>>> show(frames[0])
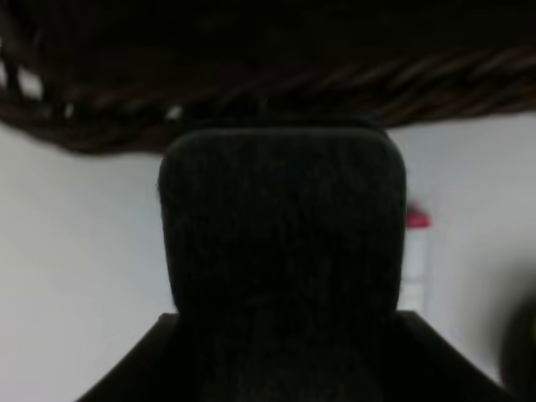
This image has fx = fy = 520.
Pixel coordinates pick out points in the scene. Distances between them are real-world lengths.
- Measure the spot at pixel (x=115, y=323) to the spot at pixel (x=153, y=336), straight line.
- 12.9 cm
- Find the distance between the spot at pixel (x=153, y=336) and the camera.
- 10.6 cm
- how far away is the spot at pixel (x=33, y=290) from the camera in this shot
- 21.5 cm
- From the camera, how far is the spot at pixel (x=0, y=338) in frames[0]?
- 21.9 cm
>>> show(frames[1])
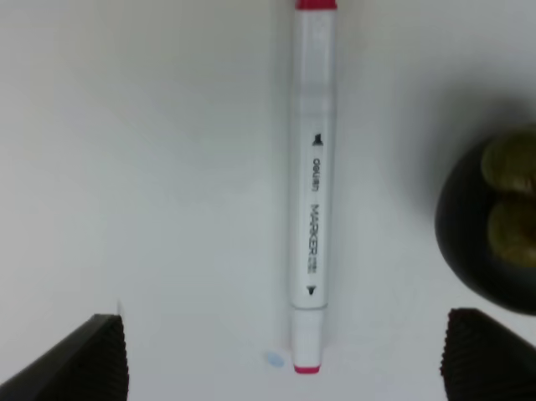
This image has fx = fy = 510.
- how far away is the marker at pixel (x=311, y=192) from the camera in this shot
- 17.7 cm
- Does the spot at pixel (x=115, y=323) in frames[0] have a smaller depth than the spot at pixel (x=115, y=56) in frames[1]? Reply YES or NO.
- NO
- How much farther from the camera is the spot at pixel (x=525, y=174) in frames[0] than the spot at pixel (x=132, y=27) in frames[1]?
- 7.9 cm
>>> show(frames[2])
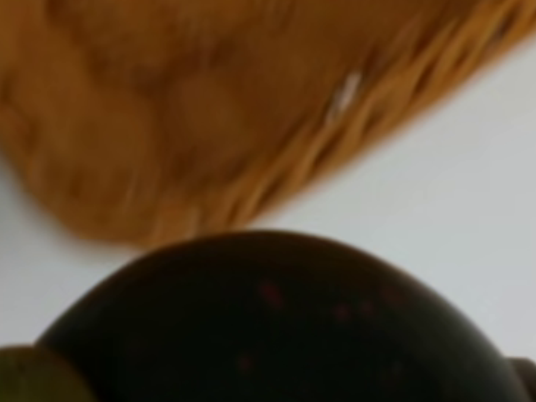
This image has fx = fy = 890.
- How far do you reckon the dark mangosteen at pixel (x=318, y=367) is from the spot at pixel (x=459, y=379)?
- 1.4 cm
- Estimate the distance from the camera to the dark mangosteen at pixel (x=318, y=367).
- 8.3 cm
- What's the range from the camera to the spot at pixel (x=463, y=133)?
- 27.8 cm
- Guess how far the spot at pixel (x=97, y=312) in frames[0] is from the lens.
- 22.3 cm
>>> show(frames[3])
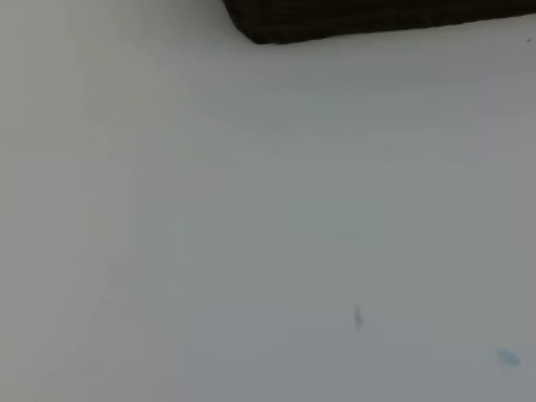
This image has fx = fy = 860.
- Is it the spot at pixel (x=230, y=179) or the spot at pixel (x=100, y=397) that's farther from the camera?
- the spot at pixel (x=230, y=179)
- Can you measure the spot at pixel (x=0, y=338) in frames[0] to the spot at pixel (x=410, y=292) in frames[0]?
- 18.0 cm
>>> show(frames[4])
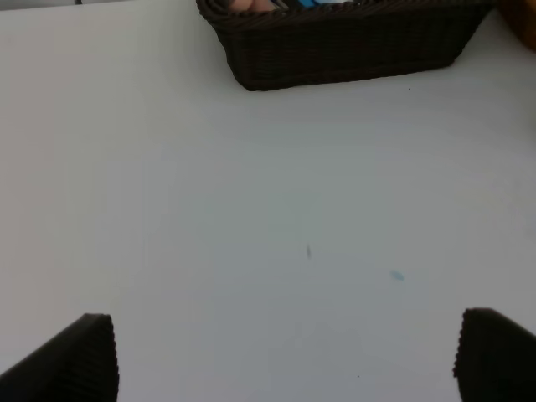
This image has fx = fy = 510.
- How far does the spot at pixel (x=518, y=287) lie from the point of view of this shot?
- 37.0 cm
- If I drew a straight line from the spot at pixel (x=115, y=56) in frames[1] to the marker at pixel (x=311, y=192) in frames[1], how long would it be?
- 7.8 cm
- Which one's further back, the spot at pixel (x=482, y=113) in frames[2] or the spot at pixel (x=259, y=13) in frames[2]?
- the spot at pixel (x=482, y=113) in frames[2]
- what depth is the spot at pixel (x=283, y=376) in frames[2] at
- 8.3 cm
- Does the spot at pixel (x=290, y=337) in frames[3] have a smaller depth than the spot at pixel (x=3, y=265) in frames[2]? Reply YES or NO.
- NO
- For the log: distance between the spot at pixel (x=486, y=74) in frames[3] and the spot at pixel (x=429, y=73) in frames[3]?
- 3.1 cm
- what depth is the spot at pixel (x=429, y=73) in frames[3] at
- 47.5 cm
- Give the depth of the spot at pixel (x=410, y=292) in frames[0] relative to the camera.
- 24.7 cm
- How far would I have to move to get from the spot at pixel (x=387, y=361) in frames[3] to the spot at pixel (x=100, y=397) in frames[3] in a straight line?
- 12.3 cm
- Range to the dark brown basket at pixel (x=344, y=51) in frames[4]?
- 43.5 cm
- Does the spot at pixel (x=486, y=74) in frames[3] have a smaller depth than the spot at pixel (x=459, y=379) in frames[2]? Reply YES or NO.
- NO
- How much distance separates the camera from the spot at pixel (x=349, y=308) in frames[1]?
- 21.4 cm
